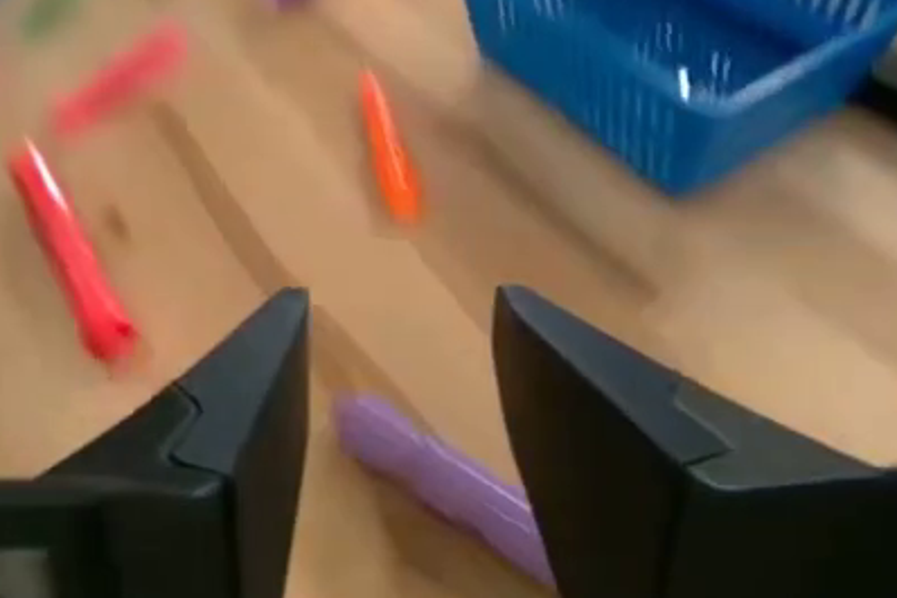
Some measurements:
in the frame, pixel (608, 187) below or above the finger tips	above
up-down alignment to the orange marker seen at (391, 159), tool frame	down: 3.5 cm
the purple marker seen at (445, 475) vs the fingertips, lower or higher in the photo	lower
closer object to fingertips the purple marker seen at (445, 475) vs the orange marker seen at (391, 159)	the purple marker
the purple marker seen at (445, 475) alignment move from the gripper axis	right: 1.8 cm, down: 9.0 cm
